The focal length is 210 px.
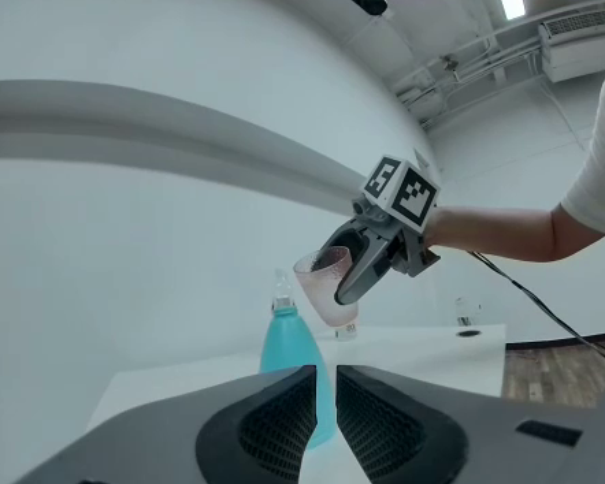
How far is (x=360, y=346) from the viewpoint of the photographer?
48.2 centimetres

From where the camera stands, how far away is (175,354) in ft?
1.636

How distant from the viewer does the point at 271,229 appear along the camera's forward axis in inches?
32.26

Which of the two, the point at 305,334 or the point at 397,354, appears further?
the point at 397,354

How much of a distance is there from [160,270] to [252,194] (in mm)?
426

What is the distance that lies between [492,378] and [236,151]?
3.214 feet

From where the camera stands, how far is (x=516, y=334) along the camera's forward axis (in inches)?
53.08

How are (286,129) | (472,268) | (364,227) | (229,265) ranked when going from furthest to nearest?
(472,268)
(286,129)
(229,265)
(364,227)

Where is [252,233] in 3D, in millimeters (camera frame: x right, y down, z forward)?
(-185, -34, 766)

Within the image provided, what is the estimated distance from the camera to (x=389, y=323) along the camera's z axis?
1150mm

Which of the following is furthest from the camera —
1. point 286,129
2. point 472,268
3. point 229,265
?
point 472,268

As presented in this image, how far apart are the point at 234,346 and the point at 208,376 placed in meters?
0.245

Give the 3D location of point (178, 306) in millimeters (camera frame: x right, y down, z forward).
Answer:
(-365, 180, 548)

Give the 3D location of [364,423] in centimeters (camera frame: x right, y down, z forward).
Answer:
(2.5, 7.8, 6.6)

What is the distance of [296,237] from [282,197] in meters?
0.182

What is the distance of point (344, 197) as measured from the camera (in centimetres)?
115.0

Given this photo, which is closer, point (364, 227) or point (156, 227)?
point (364, 227)

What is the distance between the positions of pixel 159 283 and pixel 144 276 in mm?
47

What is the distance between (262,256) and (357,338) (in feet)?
1.450

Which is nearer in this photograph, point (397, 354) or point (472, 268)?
point (397, 354)

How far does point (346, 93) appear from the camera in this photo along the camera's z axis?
49.78 inches

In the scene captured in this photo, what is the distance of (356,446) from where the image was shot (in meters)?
0.070

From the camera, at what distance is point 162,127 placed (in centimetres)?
61.4
